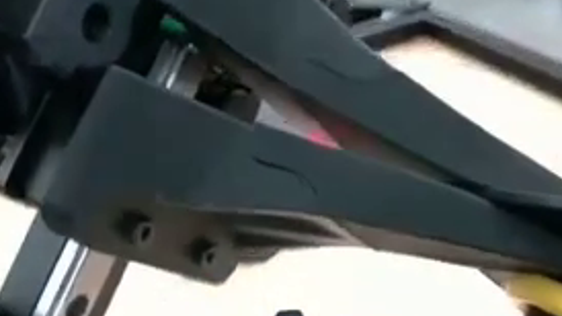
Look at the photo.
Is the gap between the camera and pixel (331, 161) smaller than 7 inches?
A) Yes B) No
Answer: A)
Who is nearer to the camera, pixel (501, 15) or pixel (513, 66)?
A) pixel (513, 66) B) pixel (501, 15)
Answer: A)
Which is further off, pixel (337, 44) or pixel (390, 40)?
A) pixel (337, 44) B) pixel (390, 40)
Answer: B)
